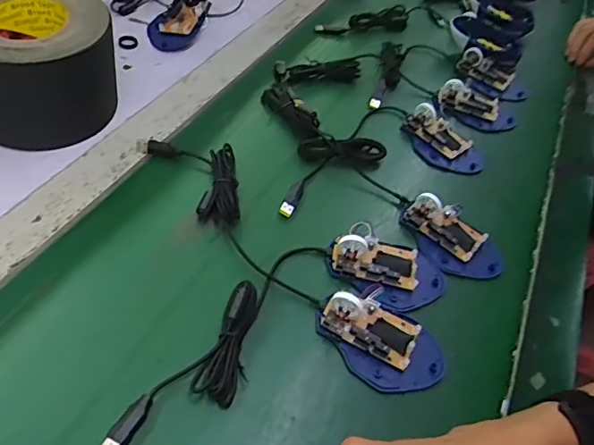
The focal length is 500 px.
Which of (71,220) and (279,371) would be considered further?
(71,220)

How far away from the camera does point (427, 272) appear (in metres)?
0.47

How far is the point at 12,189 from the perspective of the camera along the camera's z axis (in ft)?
1.57

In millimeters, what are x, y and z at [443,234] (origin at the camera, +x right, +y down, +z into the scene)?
(143, 12, 495)

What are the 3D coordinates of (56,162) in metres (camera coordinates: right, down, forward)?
(-0.243, -0.061, 0.512)

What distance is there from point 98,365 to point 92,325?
0.04 m

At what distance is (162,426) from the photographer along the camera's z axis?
1.163 ft

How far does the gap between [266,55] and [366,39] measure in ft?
0.65

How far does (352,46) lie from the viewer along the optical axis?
0.80m

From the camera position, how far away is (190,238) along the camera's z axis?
47.5 cm

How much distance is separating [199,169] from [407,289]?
24.6 cm

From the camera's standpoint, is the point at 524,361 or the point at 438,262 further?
the point at 438,262

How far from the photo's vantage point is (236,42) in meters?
0.74

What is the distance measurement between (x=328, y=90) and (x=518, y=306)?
38.5 cm

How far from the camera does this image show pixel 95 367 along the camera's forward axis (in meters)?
0.38

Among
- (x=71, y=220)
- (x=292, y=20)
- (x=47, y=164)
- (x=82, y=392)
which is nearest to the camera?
(x=82, y=392)

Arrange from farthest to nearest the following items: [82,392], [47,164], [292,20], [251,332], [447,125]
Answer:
[292,20], [447,125], [47,164], [251,332], [82,392]

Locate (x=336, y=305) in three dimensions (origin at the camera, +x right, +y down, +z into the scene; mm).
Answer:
(33, 69, 418)

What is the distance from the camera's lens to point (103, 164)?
512 mm

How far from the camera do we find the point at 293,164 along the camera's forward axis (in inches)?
22.17

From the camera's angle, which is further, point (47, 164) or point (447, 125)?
point (447, 125)

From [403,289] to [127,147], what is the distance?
319 mm

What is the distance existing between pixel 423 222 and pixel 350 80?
10.83 inches
